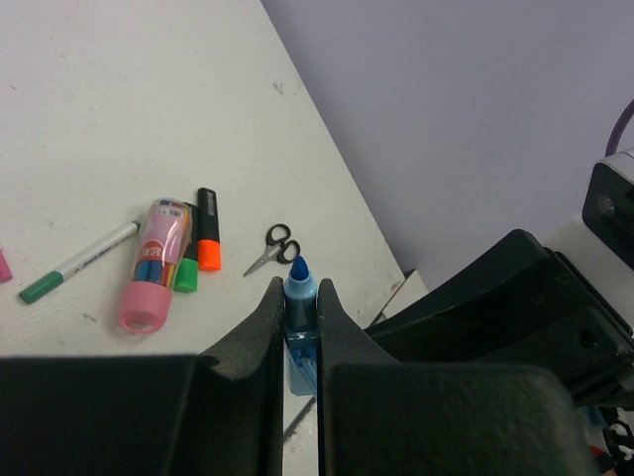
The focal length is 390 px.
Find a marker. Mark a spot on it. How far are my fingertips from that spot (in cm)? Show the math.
Where the fingertips would meet: pixel (301, 305), depth ≈ 14.8 cm
Marker: pixel (64, 272), depth ≈ 32.7 cm
Forward = object depth - fingertip depth = 32.7 - 14.8 = 17.9 cm
Right of the fingertips ≈ -21.3 cm
Down from the fingertips ≈ 0.2 cm
Total distance = sqrt(forward^2 + right^2 + down^2) = sqrt(17.9^2 + (-21.3)^2 + 0.2^2) = 27.8 cm
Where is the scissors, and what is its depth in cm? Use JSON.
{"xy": [275, 250], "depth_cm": 54.5}
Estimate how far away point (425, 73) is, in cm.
70.3
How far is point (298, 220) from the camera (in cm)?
61.1
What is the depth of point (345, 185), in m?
0.760
